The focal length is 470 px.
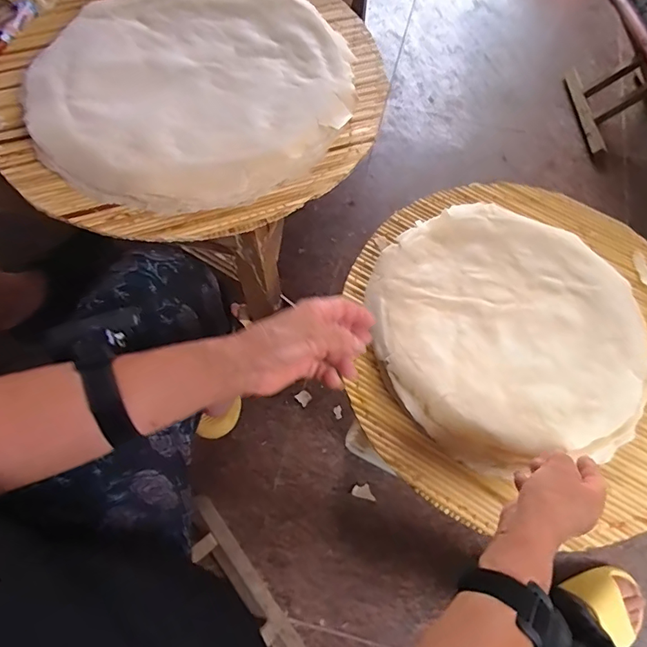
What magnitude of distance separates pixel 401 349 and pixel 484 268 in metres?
0.177

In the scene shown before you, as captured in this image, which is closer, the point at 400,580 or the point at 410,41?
the point at 400,580

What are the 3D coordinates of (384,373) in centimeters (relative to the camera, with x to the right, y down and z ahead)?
(8.1, 6.4, 61.0)

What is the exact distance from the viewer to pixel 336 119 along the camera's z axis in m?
0.496

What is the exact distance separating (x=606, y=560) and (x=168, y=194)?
2.921 ft

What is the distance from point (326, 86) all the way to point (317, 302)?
0.263m

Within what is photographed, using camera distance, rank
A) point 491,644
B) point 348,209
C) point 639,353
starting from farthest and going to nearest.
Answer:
point 348,209 → point 639,353 → point 491,644

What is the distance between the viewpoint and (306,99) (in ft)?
1.646

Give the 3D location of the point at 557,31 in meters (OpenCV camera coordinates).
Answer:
(0.723, -0.899, 1.347)

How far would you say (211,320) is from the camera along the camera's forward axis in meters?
0.472

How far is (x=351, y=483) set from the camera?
0.848 m

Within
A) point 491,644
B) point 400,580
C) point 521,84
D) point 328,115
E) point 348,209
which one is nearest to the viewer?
point 491,644

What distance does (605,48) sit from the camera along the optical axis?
50.74 inches

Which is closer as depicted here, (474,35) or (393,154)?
(393,154)

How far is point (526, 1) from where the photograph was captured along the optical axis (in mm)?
1442

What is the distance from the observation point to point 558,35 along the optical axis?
1.339m

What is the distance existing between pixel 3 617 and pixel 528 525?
0.366 metres

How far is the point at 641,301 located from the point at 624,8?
80.6 centimetres

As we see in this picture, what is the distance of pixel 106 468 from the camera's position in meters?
0.421

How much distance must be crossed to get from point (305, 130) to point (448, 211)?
0.280 meters

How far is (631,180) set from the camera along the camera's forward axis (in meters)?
1.164

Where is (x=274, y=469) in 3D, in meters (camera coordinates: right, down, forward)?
(-0.086, 0.261, 0.861)
